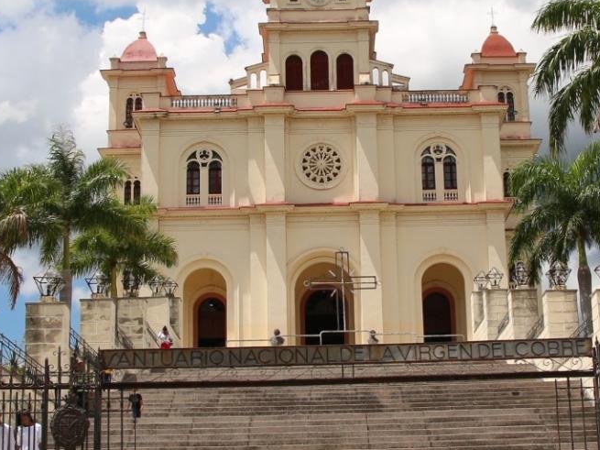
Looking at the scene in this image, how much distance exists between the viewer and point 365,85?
4485 centimetres

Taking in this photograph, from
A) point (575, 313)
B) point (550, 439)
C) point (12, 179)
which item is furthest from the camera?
point (12, 179)

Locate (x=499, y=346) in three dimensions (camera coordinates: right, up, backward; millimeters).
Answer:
(3942, -2400, -25788)

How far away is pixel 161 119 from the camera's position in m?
44.9

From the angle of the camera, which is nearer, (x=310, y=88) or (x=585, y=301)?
(x=585, y=301)

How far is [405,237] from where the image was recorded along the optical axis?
44112 millimetres

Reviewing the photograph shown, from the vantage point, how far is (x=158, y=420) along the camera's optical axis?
60.2 ft

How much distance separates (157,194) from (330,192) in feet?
19.3

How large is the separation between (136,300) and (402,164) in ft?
59.8

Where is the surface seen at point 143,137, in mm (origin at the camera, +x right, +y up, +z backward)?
(-5347, 3008, -44624)

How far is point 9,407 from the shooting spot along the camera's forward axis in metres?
19.0

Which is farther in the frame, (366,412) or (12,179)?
(12,179)

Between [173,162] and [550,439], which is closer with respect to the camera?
[550,439]

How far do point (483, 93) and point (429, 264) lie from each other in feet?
22.7

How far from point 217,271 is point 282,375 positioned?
19.2 meters

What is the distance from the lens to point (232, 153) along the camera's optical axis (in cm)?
4487

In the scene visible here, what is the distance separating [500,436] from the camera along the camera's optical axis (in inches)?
676

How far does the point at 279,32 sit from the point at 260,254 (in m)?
8.29

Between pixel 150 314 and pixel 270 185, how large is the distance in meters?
13.5

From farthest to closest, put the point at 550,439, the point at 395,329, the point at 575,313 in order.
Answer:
the point at 395,329, the point at 575,313, the point at 550,439

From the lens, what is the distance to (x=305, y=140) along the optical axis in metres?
45.1

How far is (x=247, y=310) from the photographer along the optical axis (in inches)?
1706

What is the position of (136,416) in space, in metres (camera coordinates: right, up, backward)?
(-1.46, -1.70, -11.74)
